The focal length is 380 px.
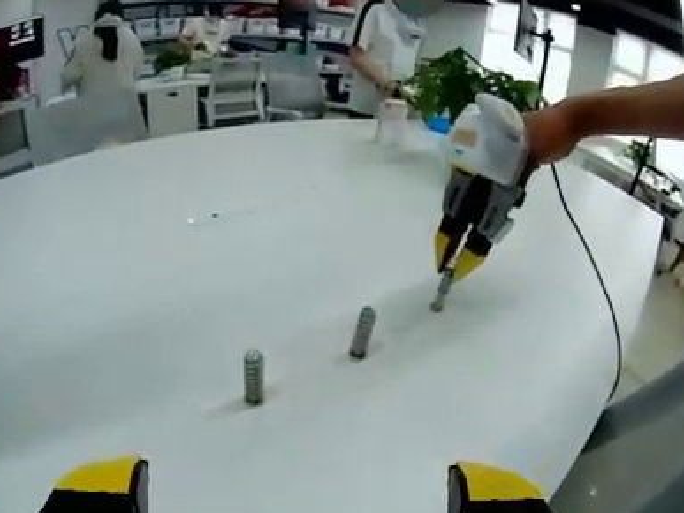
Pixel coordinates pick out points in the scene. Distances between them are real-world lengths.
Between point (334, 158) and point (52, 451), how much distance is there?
85.2cm

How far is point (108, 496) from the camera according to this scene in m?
0.068

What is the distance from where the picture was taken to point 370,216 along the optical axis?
2.112 feet

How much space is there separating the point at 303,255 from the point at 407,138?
893 millimetres

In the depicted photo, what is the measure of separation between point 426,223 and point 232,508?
1.807 ft

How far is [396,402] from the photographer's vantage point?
0.318 m

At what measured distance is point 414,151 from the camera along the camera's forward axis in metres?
1.108

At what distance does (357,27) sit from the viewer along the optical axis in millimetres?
1457

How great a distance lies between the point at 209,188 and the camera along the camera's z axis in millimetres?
677

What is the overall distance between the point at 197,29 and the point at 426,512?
4839 millimetres

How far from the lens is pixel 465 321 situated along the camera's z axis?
43.5 cm

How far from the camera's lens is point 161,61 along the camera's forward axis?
295.1cm

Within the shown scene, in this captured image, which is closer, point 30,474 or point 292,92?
point 30,474

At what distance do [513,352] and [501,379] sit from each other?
0.053 metres

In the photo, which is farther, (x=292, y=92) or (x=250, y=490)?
(x=292, y=92)

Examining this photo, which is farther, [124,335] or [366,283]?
[366,283]

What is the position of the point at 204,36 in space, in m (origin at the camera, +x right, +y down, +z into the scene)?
(-1.551, -2.684, 3.703)

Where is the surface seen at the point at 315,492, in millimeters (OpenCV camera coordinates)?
(-16, 172, 235)

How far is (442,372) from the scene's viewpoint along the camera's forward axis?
35.7 centimetres

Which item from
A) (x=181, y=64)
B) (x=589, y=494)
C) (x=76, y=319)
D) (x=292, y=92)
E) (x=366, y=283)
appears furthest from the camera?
(x=181, y=64)

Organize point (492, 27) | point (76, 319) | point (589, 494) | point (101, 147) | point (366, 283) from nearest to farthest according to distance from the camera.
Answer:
point (589, 494) < point (76, 319) < point (366, 283) < point (101, 147) < point (492, 27)

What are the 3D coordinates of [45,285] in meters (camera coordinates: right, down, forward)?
(-0.387, 0.028, 0.378)

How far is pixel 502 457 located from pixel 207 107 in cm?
309.8
